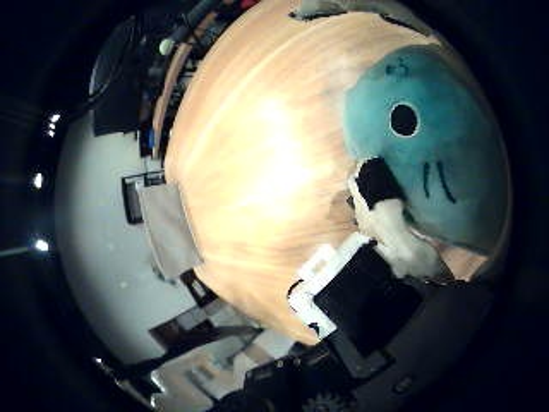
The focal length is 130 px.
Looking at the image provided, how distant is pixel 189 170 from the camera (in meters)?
0.326

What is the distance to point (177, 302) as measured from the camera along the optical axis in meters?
1.739

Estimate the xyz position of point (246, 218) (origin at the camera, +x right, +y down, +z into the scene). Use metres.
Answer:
(-0.043, 0.025, 0.196)

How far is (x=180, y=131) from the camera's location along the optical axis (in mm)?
338

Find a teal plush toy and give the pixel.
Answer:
(438, 163)

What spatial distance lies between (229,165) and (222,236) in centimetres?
15.7

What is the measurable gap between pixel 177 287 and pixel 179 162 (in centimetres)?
279.8

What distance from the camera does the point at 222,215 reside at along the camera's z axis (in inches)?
9.64

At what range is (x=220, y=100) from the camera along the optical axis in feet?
0.585

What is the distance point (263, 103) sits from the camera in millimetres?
130

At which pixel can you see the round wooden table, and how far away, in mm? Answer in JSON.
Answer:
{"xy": [258, 155], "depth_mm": 153}

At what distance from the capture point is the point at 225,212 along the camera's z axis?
23.3 centimetres

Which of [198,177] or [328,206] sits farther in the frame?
[198,177]

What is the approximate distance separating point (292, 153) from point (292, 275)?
0.501 feet

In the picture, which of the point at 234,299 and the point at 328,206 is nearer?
the point at 328,206

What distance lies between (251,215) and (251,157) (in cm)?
8.2

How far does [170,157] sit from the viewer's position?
0.486m

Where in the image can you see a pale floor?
(103, 224)

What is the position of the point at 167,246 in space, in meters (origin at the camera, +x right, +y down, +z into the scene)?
(-0.370, 0.151, 0.353)

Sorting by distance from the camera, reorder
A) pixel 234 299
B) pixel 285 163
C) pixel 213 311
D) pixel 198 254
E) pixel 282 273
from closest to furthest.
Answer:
pixel 285 163
pixel 282 273
pixel 234 299
pixel 198 254
pixel 213 311
